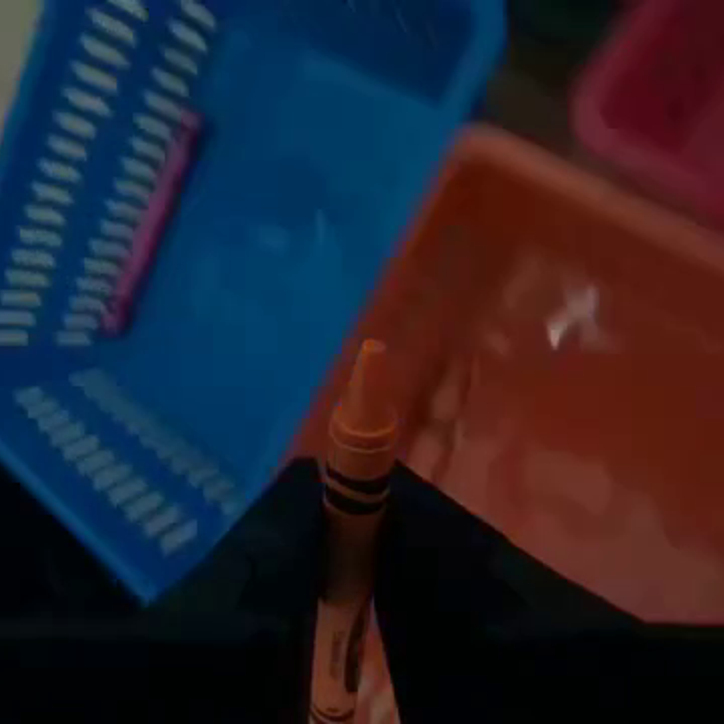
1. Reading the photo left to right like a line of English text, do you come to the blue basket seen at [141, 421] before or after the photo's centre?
before
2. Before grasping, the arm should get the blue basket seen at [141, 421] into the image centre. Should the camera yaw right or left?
left
